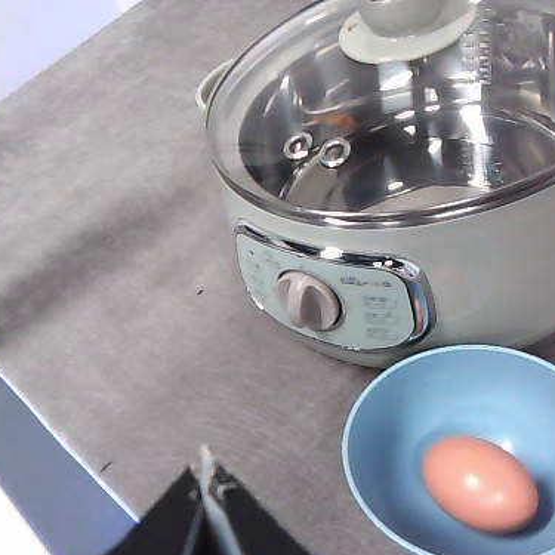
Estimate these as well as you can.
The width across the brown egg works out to 1.6 inches.
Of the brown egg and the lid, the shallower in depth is the brown egg.
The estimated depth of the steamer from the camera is 13.4 inches.
